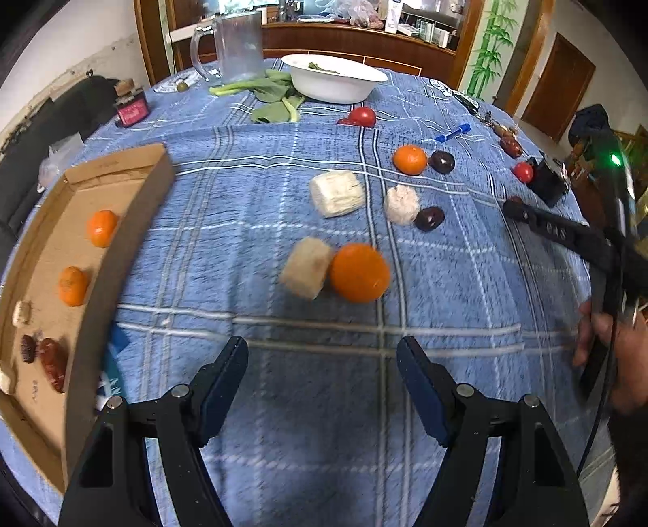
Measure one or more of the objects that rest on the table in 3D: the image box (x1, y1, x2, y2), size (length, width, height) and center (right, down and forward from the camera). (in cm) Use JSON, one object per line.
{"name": "beige food chunk", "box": [279, 237, 334, 300], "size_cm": [3.2, 2.4, 2.4], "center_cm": [-1.0, 0.6, 14.9]}
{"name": "beige food chunk", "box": [309, 171, 364, 218], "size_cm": [3.3, 2.9, 2.8], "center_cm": [0.9, -4.7, 17.8]}
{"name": "beige food chunk", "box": [384, 185, 420, 225], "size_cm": [2.7, 2.7, 1.9], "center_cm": [6.1, -4.5, 18.7]}

